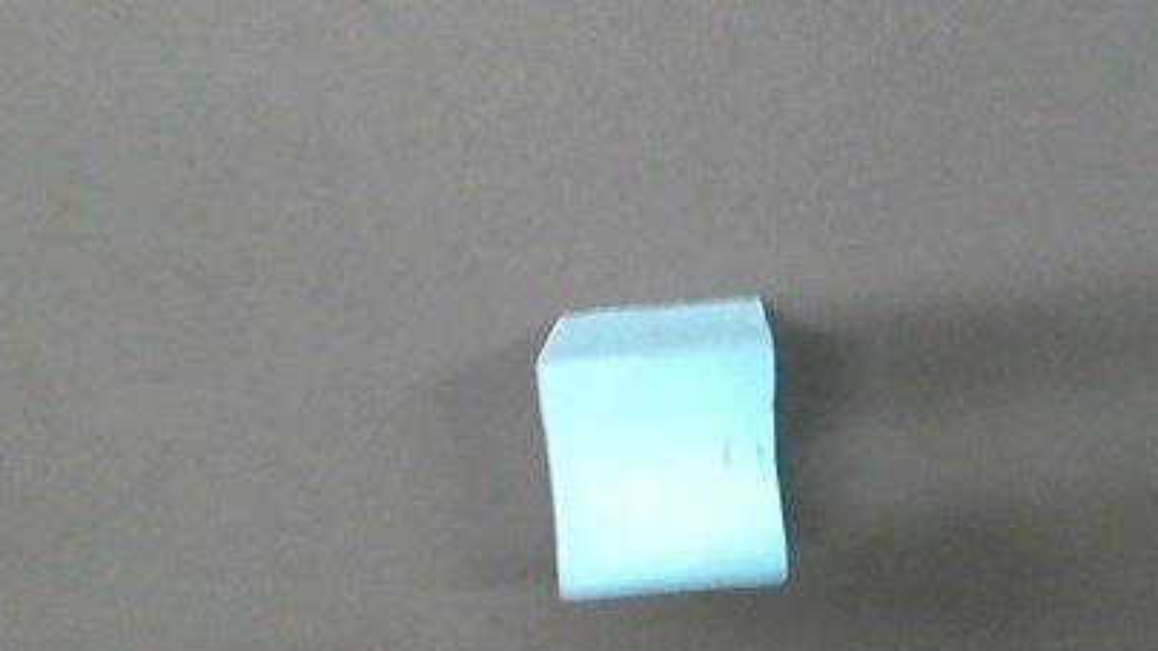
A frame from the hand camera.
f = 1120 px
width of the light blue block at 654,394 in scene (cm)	5.3
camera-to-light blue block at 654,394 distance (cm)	26.3
